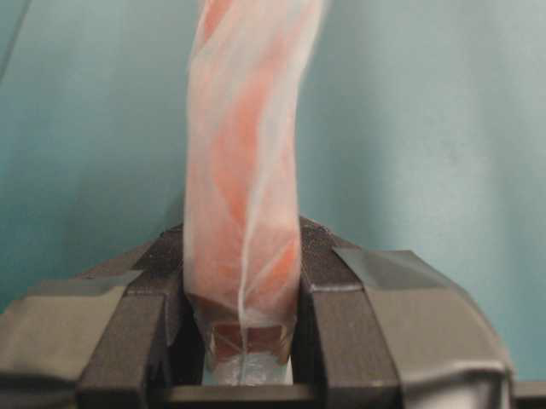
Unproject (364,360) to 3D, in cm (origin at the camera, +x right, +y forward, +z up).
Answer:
(1.4, 7.6, -2.2)

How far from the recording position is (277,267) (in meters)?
0.111

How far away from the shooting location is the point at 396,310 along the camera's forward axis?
0.086m

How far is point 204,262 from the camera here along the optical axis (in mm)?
112

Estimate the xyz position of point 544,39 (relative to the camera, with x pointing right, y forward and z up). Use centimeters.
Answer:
(9.7, 18.6, 5.6)

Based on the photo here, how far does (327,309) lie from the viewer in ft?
0.288

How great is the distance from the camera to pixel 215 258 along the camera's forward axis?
4.37 inches

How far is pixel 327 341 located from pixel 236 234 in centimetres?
3.5

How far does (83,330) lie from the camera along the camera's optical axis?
3.23 inches

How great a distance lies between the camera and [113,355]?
0.077 m

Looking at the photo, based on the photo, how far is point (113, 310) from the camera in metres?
0.087

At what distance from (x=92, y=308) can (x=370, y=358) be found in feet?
0.145
